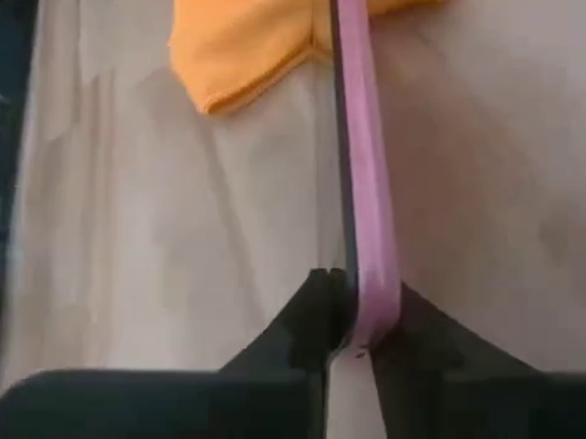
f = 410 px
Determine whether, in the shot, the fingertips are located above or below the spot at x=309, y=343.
above

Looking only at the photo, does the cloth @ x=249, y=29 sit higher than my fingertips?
yes

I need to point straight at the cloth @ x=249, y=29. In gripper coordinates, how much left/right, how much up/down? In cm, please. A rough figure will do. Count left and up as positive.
4, 7

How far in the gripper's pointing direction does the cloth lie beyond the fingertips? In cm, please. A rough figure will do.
11

